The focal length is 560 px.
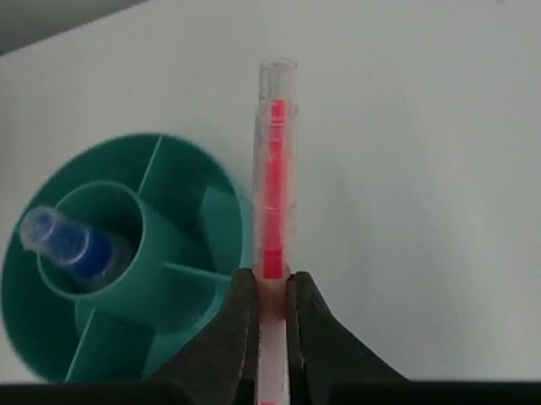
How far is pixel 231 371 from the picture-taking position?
84 millimetres

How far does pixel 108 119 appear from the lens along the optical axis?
1.562ft

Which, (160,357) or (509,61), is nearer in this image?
(160,357)

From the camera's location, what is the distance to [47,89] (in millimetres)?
514

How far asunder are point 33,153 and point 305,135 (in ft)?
0.80

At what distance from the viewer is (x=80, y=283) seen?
27.8cm

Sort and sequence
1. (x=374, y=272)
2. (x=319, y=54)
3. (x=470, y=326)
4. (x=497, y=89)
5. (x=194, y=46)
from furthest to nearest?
(x=194, y=46) > (x=319, y=54) > (x=497, y=89) > (x=374, y=272) > (x=470, y=326)

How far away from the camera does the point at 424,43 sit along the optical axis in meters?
0.42

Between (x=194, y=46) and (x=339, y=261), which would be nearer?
(x=339, y=261)

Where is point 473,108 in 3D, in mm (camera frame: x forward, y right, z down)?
(382, 141, -65)

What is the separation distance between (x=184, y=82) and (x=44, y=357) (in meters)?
0.25

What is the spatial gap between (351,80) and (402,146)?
7.1 centimetres

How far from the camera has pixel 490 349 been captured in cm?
31.7

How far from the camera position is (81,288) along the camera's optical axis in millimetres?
280

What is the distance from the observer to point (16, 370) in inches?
15.76

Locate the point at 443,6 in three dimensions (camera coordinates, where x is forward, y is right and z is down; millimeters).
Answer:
(424, 134, -151)

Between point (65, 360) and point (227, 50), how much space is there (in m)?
0.28

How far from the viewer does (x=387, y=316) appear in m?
0.34

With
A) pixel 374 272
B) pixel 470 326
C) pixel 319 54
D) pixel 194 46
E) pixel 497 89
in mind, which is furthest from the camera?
pixel 194 46

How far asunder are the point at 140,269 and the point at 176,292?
0.03 m

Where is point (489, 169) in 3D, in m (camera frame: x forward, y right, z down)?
(0.361, 0.143, -0.022)

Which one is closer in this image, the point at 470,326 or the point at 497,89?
the point at 470,326

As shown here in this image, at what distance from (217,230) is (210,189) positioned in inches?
1.09
